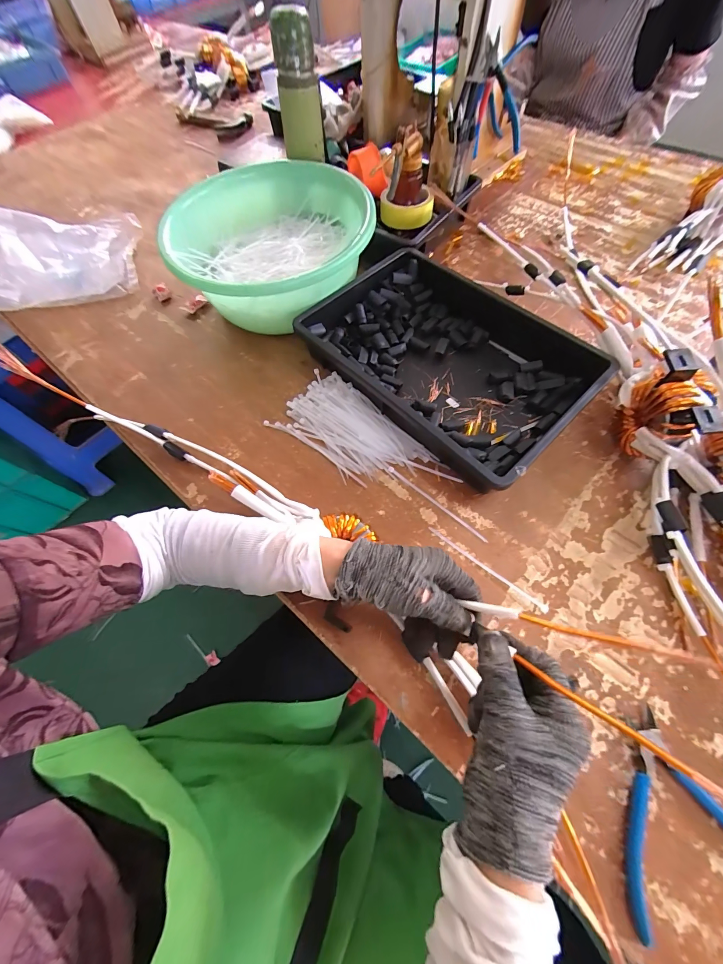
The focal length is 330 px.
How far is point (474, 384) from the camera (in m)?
0.438
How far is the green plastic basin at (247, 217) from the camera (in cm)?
53.7
